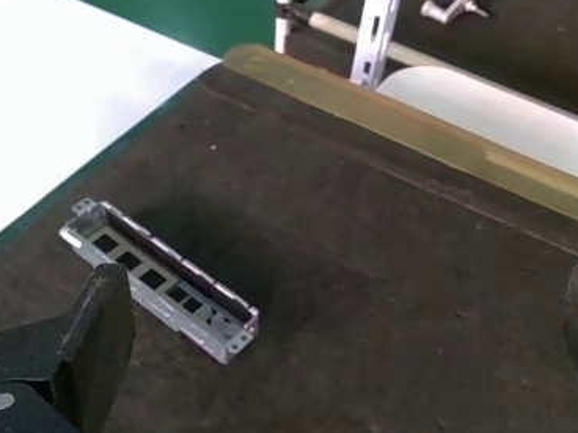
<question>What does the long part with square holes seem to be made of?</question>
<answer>Thin sheet metal</answer>
<question>How far is point (x=112, y=173) from me, looking through this camera?</question>
<answer>about 45.3 centimetres</answer>
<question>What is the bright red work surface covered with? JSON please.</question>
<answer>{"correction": "the work surface is dark brown or blackish, not bright red", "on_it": "a slotted, open-topped part"}</answer>
<question>Looking at this photo, would you say the brass strip located at (x=520, y=179) is nearer to the camera than the spot located at (x=167, y=291)? Return a boolean.</question>
<answer>false</answer>
<question>I'd like the distance from the camera to point (x=208, y=77).</question>
<answer>about 52.6 centimetres</answer>
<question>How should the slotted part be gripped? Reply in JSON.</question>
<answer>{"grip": "close the jaws across its narrow width, near the middle", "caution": "use gentle force so the thin walls don't bend"}</answer>
